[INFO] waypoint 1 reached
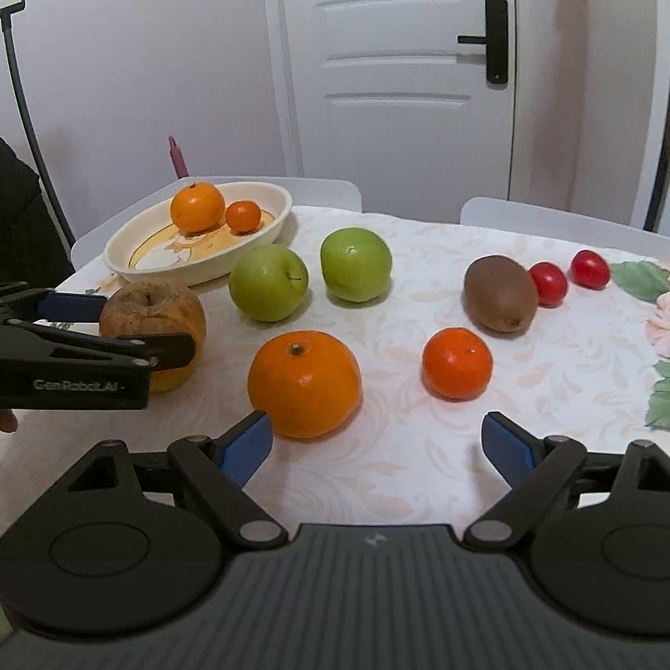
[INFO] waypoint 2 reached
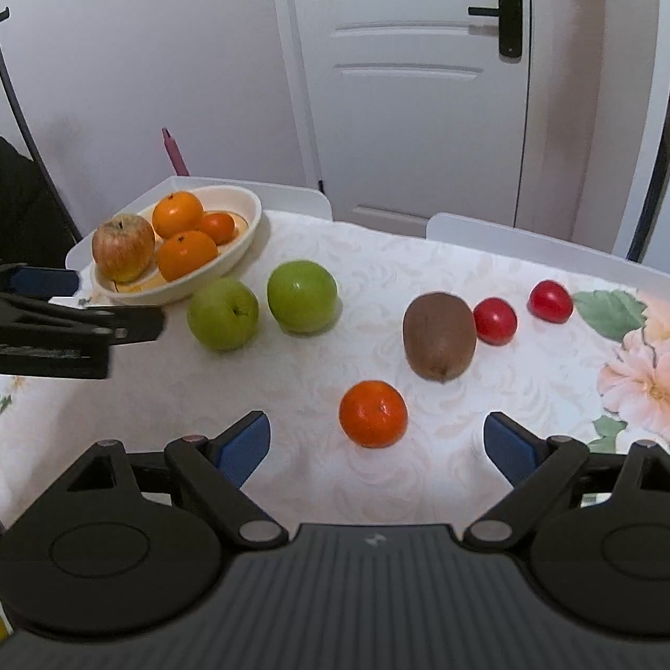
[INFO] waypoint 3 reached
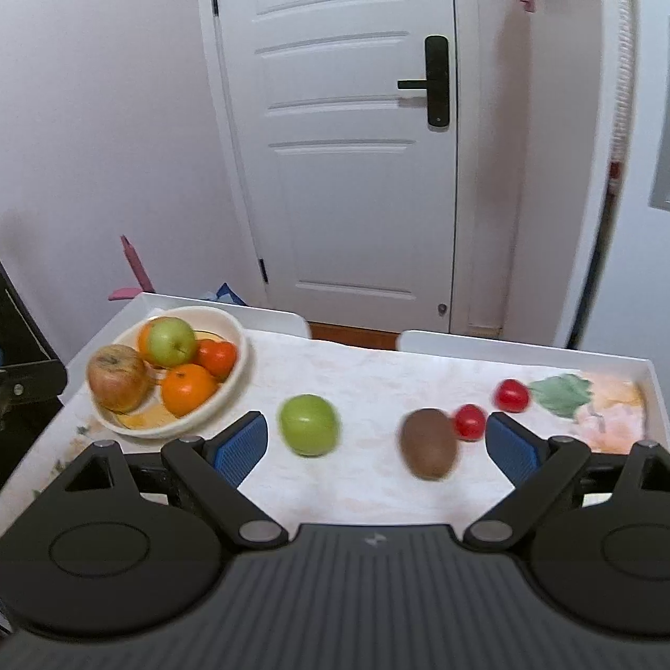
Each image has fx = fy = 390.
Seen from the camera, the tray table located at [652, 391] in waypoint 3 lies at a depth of 31.0 cm.
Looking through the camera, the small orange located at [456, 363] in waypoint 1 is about 20.0 cm away.
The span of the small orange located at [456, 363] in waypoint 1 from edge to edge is 3.9 cm.
